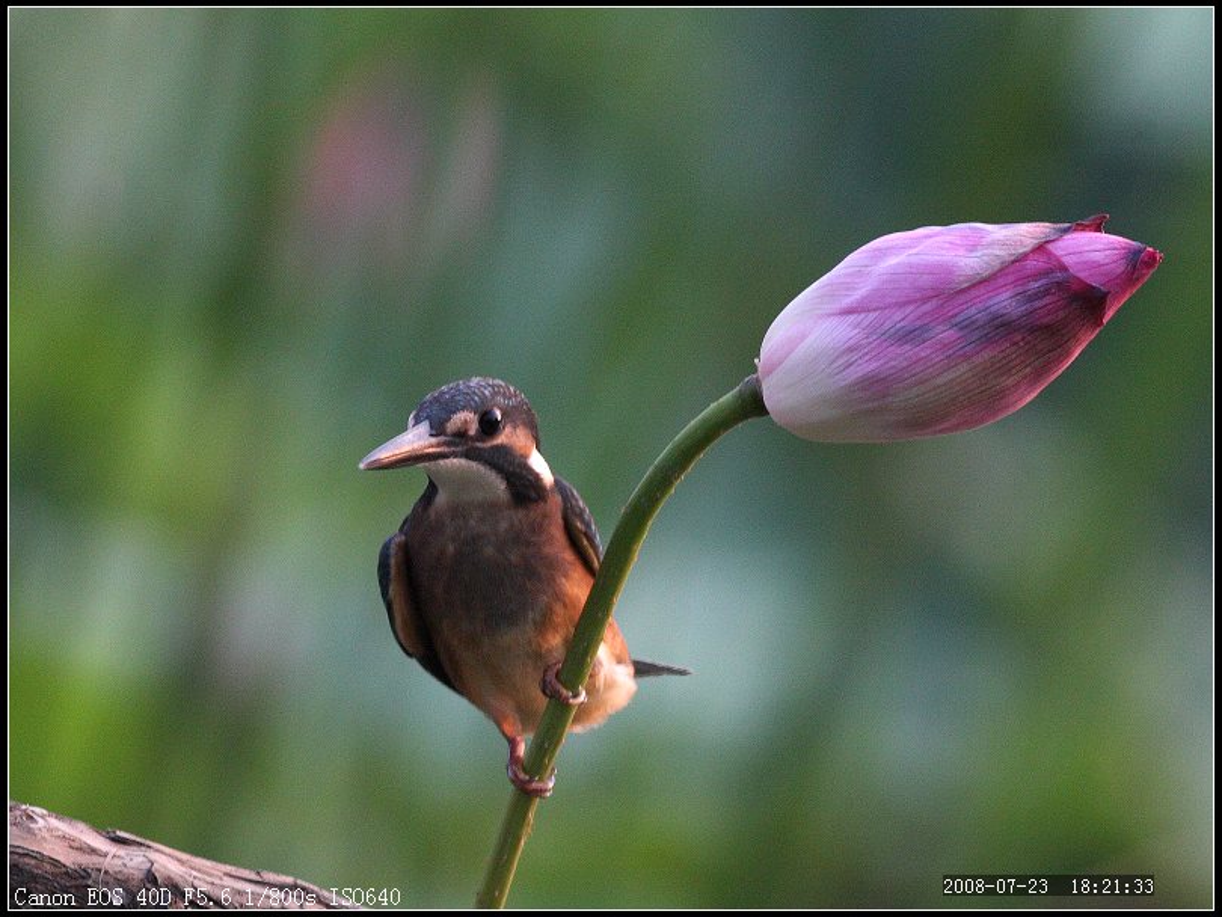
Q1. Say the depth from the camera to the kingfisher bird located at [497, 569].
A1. Somewhere near 26.4 in.

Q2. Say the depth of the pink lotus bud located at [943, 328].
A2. Somewhere near 18.3 in.

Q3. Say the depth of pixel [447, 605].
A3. Somewhere near 26.4 in.

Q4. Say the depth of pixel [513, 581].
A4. Somewhere near 26.4 in.

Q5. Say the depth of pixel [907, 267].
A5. Somewhere near 18.5 in.

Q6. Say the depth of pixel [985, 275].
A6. Somewhere near 18.3 in.

